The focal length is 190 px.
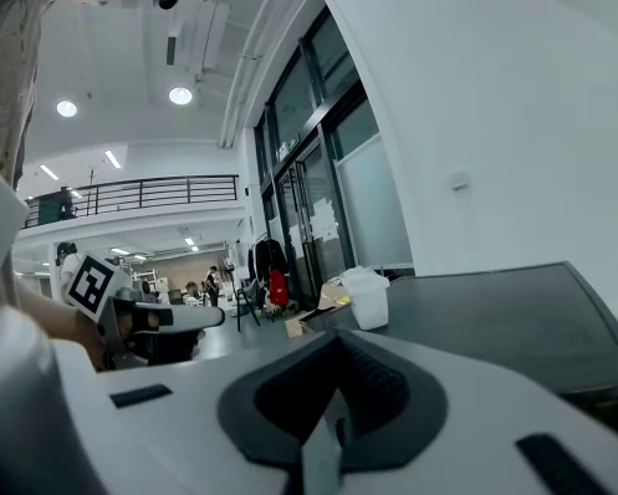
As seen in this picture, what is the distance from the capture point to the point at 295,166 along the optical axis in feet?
9.164

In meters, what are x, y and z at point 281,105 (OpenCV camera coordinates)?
(-0.644, -2.896, 3.296)

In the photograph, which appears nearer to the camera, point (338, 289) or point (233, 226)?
point (338, 289)

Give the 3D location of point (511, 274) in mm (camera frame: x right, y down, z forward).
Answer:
(539, 80, 331)

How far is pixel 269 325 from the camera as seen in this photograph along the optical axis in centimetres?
298.0

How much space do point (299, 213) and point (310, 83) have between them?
77.12 inches

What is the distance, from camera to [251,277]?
3.702 meters

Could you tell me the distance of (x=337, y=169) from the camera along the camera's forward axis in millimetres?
2044

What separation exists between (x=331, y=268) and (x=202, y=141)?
5.477 meters

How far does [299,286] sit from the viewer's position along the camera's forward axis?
3.374 m

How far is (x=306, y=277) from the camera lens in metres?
3.063

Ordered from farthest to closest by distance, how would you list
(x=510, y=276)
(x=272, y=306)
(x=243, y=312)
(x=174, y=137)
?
(x=174, y=137) → (x=243, y=312) → (x=272, y=306) → (x=510, y=276)

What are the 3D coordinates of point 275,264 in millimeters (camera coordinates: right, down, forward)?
(-596, 297, 3331)

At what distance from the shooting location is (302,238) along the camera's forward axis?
2.889 metres

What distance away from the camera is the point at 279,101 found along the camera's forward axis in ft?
11.054

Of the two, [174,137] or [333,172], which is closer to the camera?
[333,172]

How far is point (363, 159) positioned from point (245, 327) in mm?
3094

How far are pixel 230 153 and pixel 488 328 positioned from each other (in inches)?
253.73

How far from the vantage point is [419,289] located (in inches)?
19.98

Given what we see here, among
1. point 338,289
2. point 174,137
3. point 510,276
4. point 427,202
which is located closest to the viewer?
point 510,276

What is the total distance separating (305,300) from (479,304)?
3.085m

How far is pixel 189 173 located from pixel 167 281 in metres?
3.096

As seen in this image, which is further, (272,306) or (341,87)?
(272,306)
